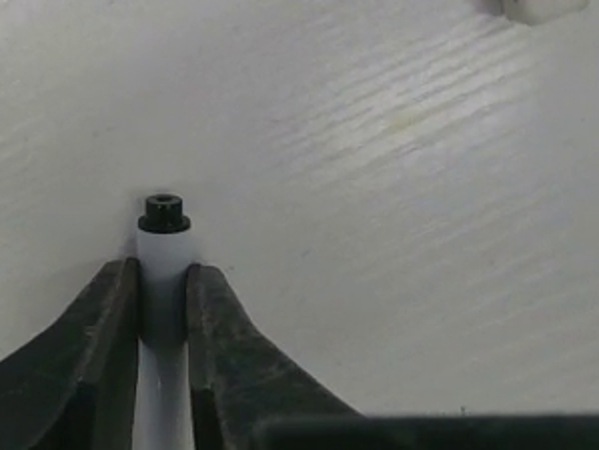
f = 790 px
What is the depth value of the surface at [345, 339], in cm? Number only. 16.2
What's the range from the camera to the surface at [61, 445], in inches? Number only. 2.7
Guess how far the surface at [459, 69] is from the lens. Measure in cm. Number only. 14.8
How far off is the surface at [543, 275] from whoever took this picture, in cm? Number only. 16.7
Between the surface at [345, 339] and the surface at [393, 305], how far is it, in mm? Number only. 12
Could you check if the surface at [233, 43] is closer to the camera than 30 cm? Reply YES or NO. YES.
